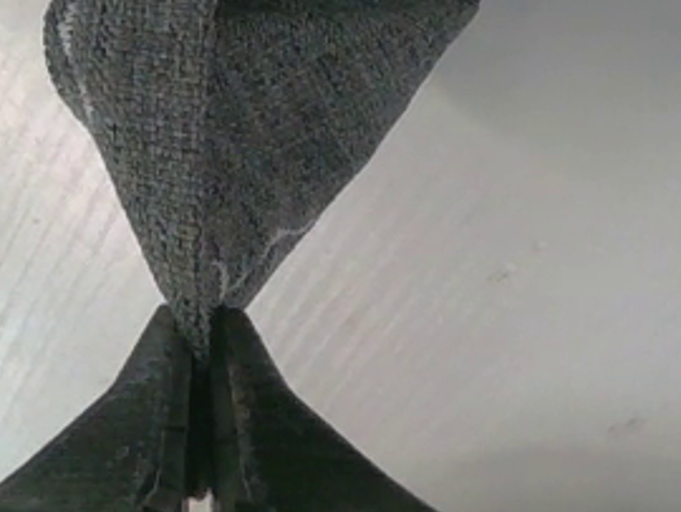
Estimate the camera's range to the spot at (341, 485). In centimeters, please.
8.4 centimeters
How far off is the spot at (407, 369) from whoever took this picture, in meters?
0.231 meters
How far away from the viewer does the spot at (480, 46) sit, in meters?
0.194 meters
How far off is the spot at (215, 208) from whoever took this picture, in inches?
6.0 inches
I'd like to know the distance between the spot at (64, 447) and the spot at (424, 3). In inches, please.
4.7 inches
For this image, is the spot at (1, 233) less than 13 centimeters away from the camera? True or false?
False
